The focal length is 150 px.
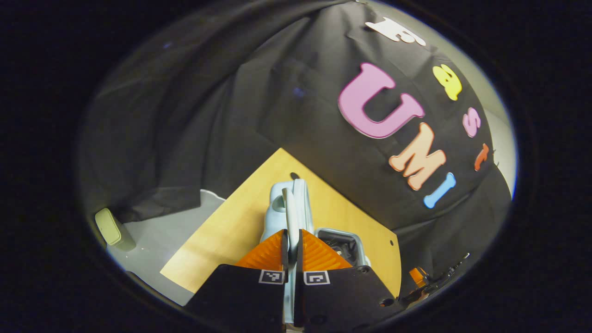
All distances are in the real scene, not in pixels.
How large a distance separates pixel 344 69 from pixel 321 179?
618mm

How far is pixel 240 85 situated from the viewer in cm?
53.8

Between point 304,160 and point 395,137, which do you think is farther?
point 304,160

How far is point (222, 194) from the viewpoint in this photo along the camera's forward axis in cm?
105.6

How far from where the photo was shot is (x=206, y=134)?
64.4 centimetres

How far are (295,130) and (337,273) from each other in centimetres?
66.8

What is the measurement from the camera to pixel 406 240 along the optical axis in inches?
31.34

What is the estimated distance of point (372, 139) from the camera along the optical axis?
1.848 ft

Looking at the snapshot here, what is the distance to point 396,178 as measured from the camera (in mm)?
626

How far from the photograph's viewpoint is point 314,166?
0.75 m

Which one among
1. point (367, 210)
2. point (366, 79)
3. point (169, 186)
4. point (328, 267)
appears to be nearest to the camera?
point (328, 267)

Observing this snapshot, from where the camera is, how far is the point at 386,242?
692mm

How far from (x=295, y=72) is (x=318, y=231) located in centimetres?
67.8

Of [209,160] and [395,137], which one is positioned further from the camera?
[209,160]

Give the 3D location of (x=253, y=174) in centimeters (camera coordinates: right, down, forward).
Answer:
(-15.2, 1.5, 51.7)

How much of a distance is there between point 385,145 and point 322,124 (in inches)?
11.98

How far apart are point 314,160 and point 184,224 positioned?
0.97 m

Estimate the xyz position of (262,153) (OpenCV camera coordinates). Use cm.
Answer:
(-19.0, -10.9, 80.6)

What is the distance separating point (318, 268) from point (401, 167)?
718mm

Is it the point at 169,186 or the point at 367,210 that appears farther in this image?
the point at 367,210

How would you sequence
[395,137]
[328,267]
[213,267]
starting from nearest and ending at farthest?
[328,267]
[213,267]
[395,137]

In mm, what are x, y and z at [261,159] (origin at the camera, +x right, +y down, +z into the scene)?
(-198, -73, 834)

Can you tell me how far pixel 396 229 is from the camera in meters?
0.81
